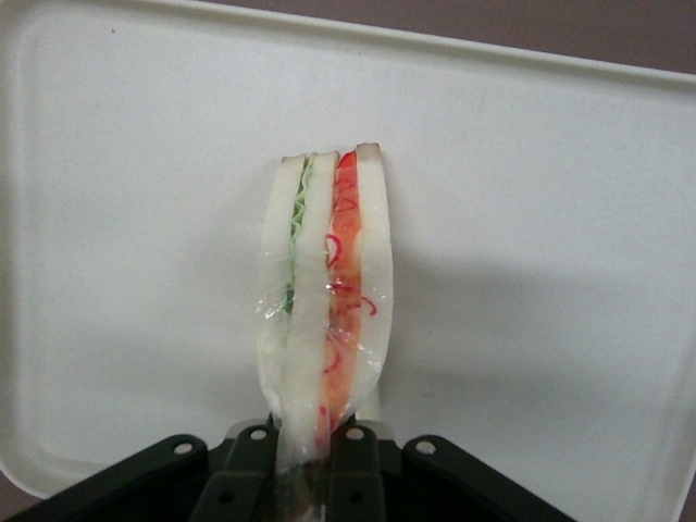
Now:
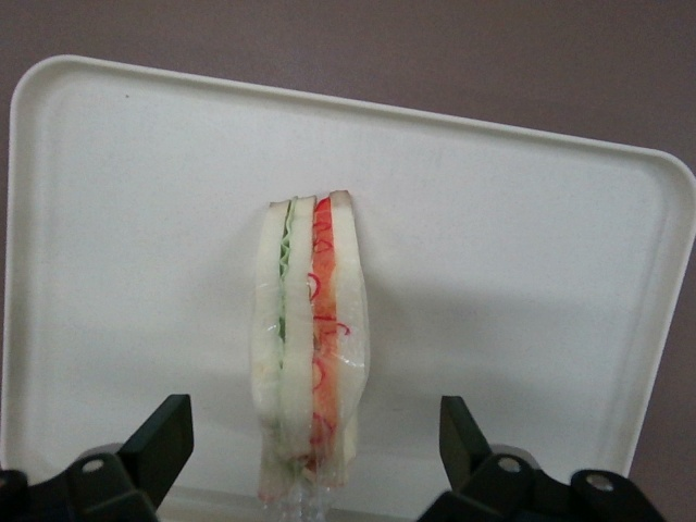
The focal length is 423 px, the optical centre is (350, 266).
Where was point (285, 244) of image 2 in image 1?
[299, 201]
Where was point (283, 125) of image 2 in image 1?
[296, 63]
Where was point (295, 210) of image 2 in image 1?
[313, 166]
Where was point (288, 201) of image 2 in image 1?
[305, 156]
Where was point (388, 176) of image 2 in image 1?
[421, 123]
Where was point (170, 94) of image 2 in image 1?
[163, 27]
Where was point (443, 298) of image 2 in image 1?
[484, 268]
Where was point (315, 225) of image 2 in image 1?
[337, 183]
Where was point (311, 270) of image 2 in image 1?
[331, 230]
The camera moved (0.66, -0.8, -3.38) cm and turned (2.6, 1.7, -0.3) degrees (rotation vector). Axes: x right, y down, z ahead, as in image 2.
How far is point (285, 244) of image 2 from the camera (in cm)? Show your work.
Match in image 1: (299, 201)
Lens distortion: small
Without the rotation = (299, 201) rotated by (-2.6, -1.7, 0.3) degrees = (287, 220)
Disparity in y = 220 - 244 = -24 px
Pixels from centre = 220 - 266 = -46 px
Depth = (focal length × move down - pixels from centre × move ahead) / disparity = (423 × (-0.8) - (-46) × (-3.38)) / (-24) = (-338.4 - 155.48) / (-24) = -493.88 / (-24) = 20.6 cm
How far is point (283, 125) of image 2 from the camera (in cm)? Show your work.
Match in image 1: (296, 63)
Lens distortion: small
Without the rotation = (296, 63) rotated by (-2.6, -1.7, 0.3) degrees = (285, 85)
Disparity in y = 85 - 125 = -40 px
Pixels from centre = 85 - 266 = -181 px
Depth = (focal length × move down - pixels from centre × move ahead) / disparity = (423 × (-0.8) - (-181) × (-3.38)) / (-40) = (-338.4 - 611.78) / (-40) = -950.18 / (-40) = 23.8 cm
